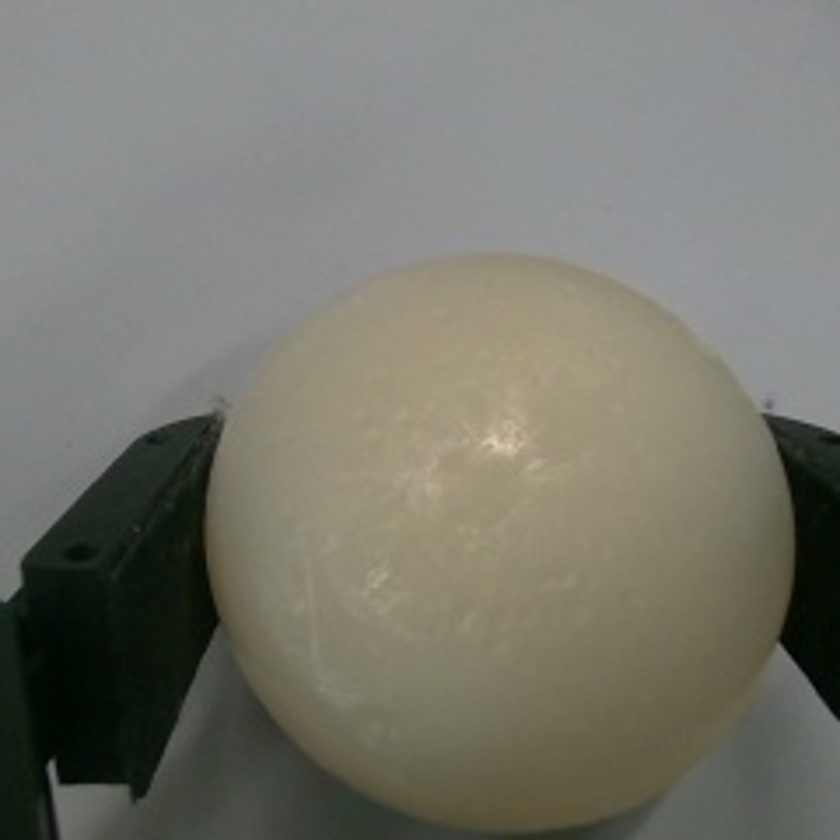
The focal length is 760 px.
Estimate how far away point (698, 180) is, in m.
0.15
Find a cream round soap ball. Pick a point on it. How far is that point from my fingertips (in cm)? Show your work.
Where the fingertips would meet: pixel (467, 470), depth ≈ 11.4 cm
Cream round soap ball: pixel (502, 526), depth ≈ 6.8 cm
Forward = object depth - fingertip depth = 6.8 - 11.4 = -4.6 cm
Right of the fingertips ≈ -0.1 cm
Down from the fingertips ≈ 0.2 cm
Straight-line distance = sqrt(forward^2 + right^2 + down^2) = sqrt((-4.6)^2 + (-0.1)^2 + 0.2^2) = 4.6 cm
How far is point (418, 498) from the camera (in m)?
0.07
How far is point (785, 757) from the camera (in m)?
0.10
